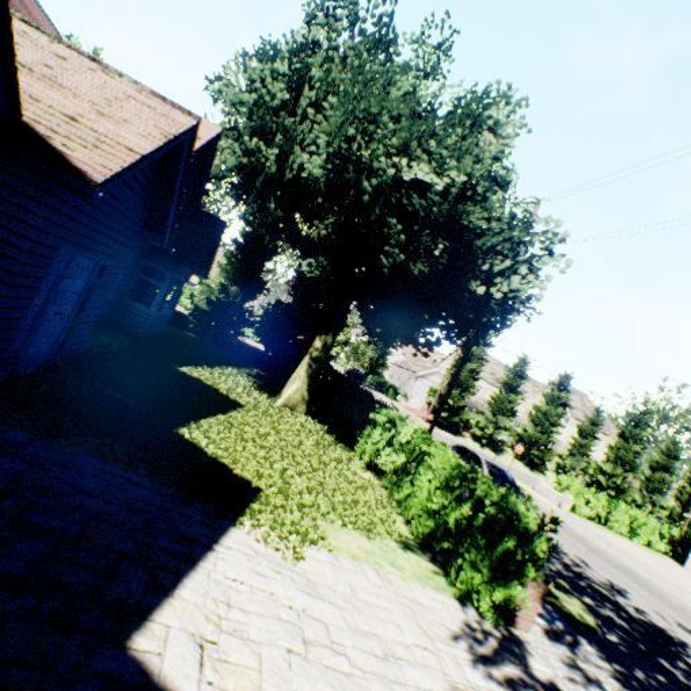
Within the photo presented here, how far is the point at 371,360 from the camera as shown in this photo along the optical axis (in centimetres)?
6153

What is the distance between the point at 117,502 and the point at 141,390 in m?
4.69

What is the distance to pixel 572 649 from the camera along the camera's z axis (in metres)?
7.19

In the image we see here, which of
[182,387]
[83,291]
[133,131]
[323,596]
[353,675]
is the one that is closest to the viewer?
[353,675]

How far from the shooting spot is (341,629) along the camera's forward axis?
4.77 metres

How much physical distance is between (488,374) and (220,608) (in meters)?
66.9

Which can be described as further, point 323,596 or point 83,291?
point 83,291

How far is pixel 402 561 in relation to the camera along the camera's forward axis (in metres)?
7.38

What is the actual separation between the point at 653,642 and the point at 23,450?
12532 millimetres

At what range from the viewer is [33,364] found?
7.62 metres

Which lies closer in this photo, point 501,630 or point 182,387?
point 501,630

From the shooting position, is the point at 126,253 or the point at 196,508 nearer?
the point at 196,508

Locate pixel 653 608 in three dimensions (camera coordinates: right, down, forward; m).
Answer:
(8.83, 7.53, 13.03)

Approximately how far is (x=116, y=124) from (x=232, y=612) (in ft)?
21.9

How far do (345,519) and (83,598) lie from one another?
4915mm

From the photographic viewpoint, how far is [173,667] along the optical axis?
329 cm

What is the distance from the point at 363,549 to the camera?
707 cm

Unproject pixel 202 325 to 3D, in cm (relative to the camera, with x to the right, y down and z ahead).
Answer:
(-724, -107, 2175)

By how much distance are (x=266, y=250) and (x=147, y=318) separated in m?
8.91

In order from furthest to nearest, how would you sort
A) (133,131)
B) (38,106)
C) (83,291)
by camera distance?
(83,291) → (133,131) → (38,106)

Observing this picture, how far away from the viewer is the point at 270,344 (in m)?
22.6

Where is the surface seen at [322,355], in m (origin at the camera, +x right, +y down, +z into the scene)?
(-0.86, 0.31, 15.81)

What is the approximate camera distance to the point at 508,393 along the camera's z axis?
47232 mm
